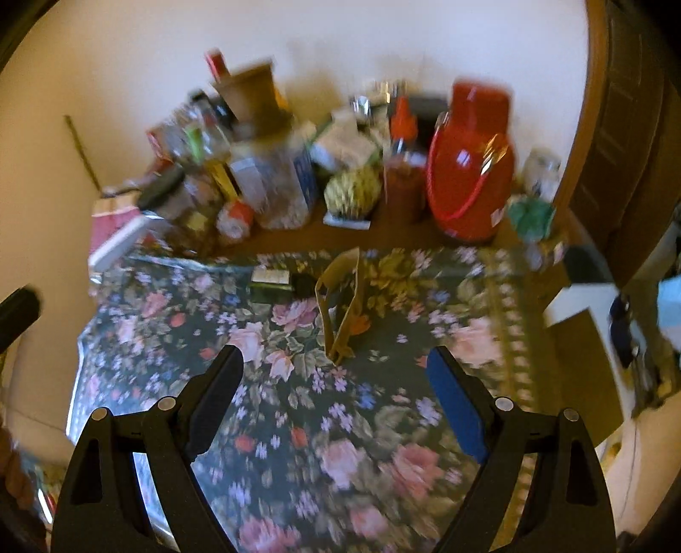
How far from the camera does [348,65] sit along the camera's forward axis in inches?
15.64

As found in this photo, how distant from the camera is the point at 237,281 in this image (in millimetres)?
349

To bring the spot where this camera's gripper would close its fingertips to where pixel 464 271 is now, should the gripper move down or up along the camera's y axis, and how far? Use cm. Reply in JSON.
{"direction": "up", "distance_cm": 4.8}

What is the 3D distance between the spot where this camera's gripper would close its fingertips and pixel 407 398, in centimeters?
14.0

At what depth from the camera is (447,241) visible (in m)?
0.313

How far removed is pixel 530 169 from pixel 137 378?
35.86 inches

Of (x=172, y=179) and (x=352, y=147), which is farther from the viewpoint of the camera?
(x=352, y=147)

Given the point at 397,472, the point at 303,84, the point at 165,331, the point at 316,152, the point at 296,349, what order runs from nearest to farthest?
the point at 397,472 → the point at 296,349 → the point at 165,331 → the point at 316,152 → the point at 303,84

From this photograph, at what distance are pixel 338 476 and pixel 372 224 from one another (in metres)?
0.317

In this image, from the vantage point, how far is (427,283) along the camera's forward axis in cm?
28.6

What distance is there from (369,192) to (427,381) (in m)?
0.252

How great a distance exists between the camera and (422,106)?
0.250m

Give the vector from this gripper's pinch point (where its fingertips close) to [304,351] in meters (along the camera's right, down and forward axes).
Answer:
(-0.032, 0.039, 0.146)

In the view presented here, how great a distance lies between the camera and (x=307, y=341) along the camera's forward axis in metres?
0.280

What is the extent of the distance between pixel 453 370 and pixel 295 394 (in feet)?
0.650

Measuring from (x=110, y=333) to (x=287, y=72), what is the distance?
0.628 metres

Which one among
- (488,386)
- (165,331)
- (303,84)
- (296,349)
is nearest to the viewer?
(488,386)

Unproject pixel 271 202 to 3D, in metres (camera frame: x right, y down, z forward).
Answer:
(-0.090, -0.116, 0.370)

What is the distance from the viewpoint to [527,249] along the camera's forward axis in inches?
18.80

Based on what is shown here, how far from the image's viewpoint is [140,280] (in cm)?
36.6

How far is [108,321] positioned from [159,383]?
21.5cm

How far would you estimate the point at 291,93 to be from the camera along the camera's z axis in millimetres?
459

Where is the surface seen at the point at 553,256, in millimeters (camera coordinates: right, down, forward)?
(534, -59, 463)

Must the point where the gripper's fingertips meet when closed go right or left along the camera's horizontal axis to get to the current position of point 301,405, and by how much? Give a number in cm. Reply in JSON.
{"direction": "left", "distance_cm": 3.2}

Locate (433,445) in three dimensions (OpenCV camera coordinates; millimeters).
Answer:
(92, 150, 192)

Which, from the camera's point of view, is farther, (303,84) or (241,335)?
(303,84)
